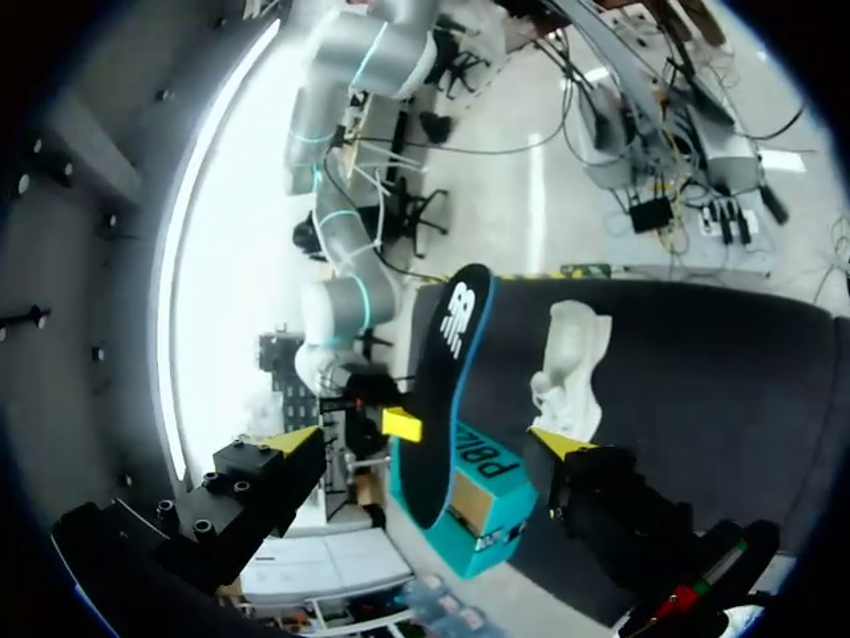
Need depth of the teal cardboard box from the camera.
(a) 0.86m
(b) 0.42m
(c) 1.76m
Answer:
(b) 0.42m
